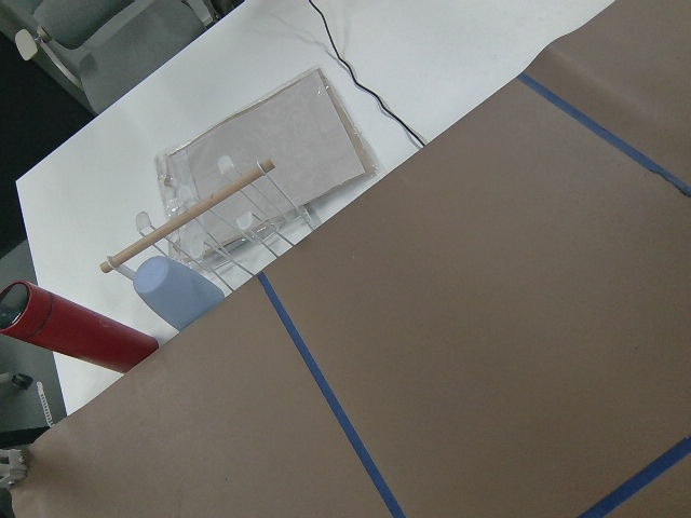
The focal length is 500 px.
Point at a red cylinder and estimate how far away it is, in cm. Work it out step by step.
Position in the image: (76, 330)
Opposite edges: (66, 355), (83, 306)
Apparent size = √((83 − 66)² + (355 − 306)²) = 52 px
Real size ≈ 6.2 cm
Depth = focal length × real size ÷ apparent size = 500 × 6.2 ÷ 52 = 59.6 cm
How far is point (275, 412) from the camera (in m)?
0.536
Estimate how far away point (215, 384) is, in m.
0.576
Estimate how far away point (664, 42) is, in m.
0.563
